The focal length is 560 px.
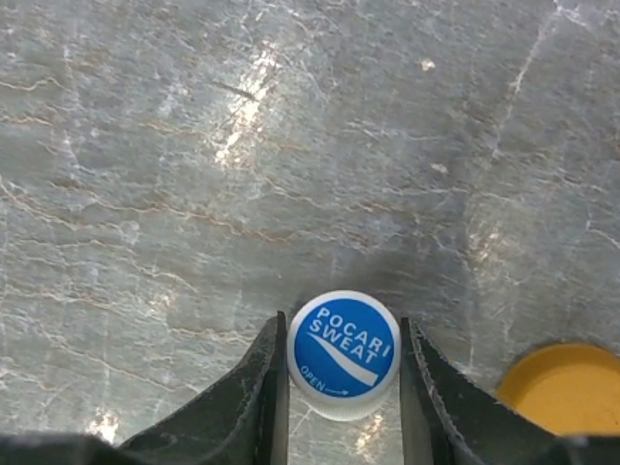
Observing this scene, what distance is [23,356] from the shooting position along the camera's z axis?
0.570 feet

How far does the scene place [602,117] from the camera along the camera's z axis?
13.4cm

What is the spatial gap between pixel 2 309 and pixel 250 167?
3.48 inches

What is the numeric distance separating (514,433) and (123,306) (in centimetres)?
12.3

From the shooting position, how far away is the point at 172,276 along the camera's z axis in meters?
0.161

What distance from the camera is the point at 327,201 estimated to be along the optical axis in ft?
0.492

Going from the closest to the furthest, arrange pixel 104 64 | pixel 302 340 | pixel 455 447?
pixel 455 447 < pixel 302 340 < pixel 104 64

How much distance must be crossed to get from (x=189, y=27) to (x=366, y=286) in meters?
0.082

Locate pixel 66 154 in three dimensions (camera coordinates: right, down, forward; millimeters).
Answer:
(-67, -21, 160)

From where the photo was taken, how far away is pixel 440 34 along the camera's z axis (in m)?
0.138

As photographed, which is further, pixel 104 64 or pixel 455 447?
pixel 104 64

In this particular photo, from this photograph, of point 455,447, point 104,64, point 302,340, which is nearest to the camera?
point 455,447

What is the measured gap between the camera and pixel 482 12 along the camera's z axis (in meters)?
0.135

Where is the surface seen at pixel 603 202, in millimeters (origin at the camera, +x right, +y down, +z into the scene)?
(76, -8, 138)

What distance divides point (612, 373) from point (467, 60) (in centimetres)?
8.8

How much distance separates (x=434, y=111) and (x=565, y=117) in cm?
3.3

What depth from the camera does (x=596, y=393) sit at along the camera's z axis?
0.138 meters

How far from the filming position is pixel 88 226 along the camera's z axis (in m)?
0.163

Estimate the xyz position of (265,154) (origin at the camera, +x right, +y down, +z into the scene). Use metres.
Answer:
(-0.012, -0.021, 0.150)

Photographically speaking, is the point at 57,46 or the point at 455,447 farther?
the point at 57,46

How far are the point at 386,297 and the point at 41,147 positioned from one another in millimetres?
104

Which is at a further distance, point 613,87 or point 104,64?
point 104,64

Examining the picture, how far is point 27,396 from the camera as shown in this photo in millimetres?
176
